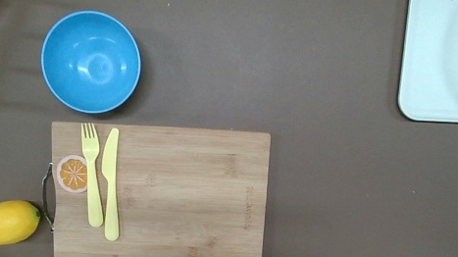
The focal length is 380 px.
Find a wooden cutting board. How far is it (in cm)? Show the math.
Location: (190, 183)
Edges: (56, 196), (265, 207)
Size in pixels = √((265 - 56)² + (207 - 196)²) = 209 px
Physical size ≈ 32.3 cm
Distance from the camera = focal length · physical size / size in pixels = 380 · 32.3 / 209 = 58.7 cm
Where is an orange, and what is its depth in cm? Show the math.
Location: (73, 166)
Edges: (72, 155), (72, 192)
Size in pixels = 192 - 155 = 37 px
Physical size ≈ 5.7 cm
Distance from the camera = focal length · physical size / size in pixels = 380 · 5.7 / 37 = 58.5 cm
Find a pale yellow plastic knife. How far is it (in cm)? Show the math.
Location: (110, 156)
Edges: (110, 132), (111, 240)
Size in pixels = √((111 - 110)² + (240 - 132)²) = 108 px
Physical size ≈ 16.7 cm
Distance from the camera = focal length · physical size / size in pixels = 380 · 16.7 / 108 = 58.8 cm
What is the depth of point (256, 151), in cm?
58.0
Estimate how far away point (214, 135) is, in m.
0.58
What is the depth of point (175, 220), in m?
0.59
